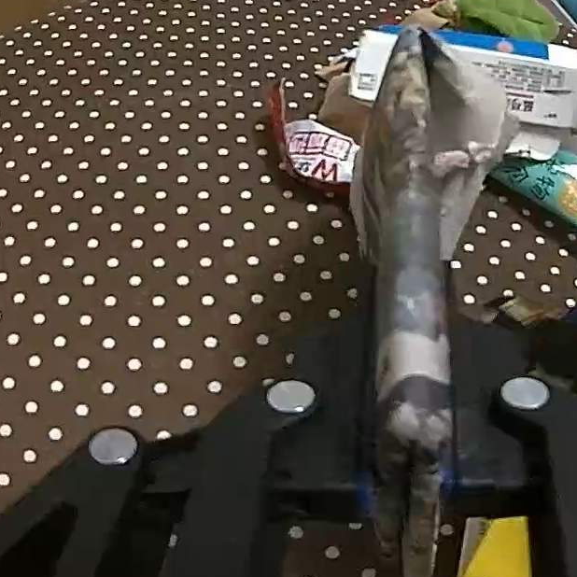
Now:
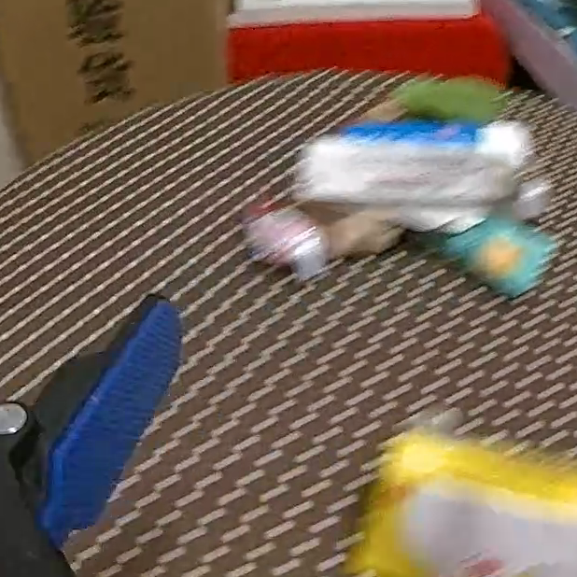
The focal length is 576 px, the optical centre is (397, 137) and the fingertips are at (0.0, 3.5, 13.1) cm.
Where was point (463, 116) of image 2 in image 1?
[523, 32]
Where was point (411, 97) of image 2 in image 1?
[457, 4]
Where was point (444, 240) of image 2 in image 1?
[521, 167]
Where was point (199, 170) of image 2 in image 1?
[201, 60]
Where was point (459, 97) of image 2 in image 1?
[512, 12]
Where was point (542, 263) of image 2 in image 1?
out of view
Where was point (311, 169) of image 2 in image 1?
[365, 63]
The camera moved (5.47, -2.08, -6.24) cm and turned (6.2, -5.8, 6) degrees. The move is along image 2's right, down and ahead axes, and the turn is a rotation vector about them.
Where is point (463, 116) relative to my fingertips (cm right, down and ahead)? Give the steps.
In image 1: (523, 32)
Lens distortion: small
With the camera's turn undone = (523, 32) rotated by (-6.2, 5.8, -6) degrees = (575, 78)
Parallax in x = 575 - 463 = 112 px
Pixels from centre = 575 - 397 = 178 px
Depth = (focal length × move right - pixels from centre × move ahead) / parallax = (576 × 5.47 - 178 × (-6.24)) / 112 = (3150.72 - (-1110.72)) / 112 = 4261.44 / 112 = 38.0 cm
Right of the camera = (x - centre x) × depth / focal length = (463 - 397) × 38.0 / 576 = 4.4 cm
Down from the camera = (y - centre y) × depth / focal length = (116 - 137) × 38.0 / 576 = -1.4 cm
From the fingertips = (right, down, depth) - fingertips = (4.4, -1.4, 38.0) - (0.0, 3.5, 13.1) = (4.4, -4.9, 24.9) cm
If I closed now, would that point be between the fingertips? no
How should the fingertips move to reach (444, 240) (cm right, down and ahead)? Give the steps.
In image 1: (521, 167)
Lens distortion: small
With the camera's turn undone = (521, 167) rotated by (-6.2, 5.8, -6) degrees = (591, 215)
Parallax in x = 591 - 444 = 147 px
Pixels from centre = 591 - 397 = 194 px
Depth = (focal length × move right - pixels from centre × move ahead) / parallax = (576 × 5.47 - 194 × (-6.24)) / 147 = (3150.72 - (-1210.56)) / 147 = 4361.28 / 147 = 29.7 cm
Right of the camera = (x - centre x) × depth / focal length = (444 - 397) × 29.7 / 576 = 2.4 cm
Down from the camera = (y - centre y) × depth / focal length = (240 - 137) × 29.7 / 576 = 5.3 cm
From the fingertips = (right, down, depth) - fingertips = (2.4, 5.3, 29.7) - (0.0, 3.5, 13.1) = (2.4, 1.8, 16.6) cm
If I closed now, would that point be between the fingertips? no
